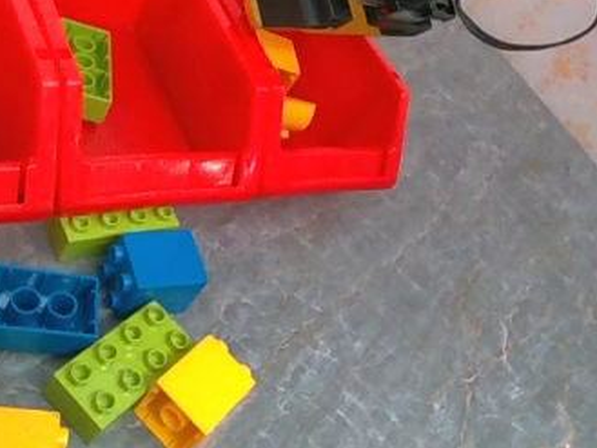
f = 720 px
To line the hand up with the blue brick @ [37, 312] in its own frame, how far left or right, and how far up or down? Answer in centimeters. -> Move 11.8 cm left and 12.2 cm down.
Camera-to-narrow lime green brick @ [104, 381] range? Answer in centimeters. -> It's roughly 30.8 cm from the lens.
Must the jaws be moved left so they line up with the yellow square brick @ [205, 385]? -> yes
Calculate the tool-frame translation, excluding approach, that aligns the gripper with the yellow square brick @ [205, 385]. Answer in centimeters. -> It's 4.6 cm left and 15.7 cm down.
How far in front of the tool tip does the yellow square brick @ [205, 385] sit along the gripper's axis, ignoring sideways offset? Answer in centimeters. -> Something like 17.4 cm.
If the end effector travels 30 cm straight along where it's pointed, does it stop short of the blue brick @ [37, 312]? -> no
